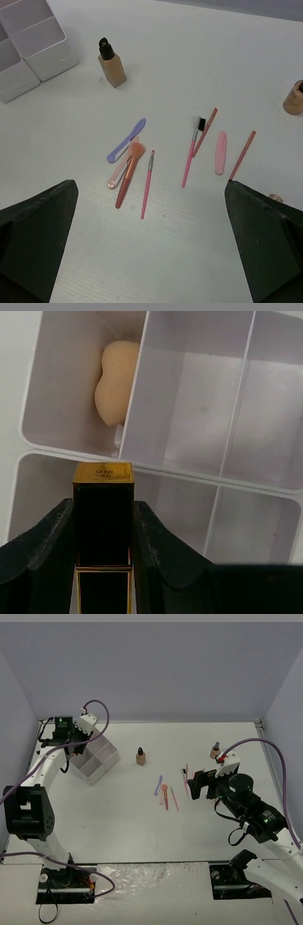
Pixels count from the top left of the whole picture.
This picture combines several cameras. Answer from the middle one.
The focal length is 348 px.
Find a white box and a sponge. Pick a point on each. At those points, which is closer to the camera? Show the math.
White box: pixel (300, 366), depth ≈ 25.0 cm
Sponge: pixel (118, 384), depth ≈ 22.5 cm
Depths: 22.5 < 25.0
Closer: sponge
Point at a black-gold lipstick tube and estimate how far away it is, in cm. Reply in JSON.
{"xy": [103, 503], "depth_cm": 13.0}
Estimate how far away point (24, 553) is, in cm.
8.7
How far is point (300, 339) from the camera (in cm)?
20.4
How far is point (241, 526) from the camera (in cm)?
26.7
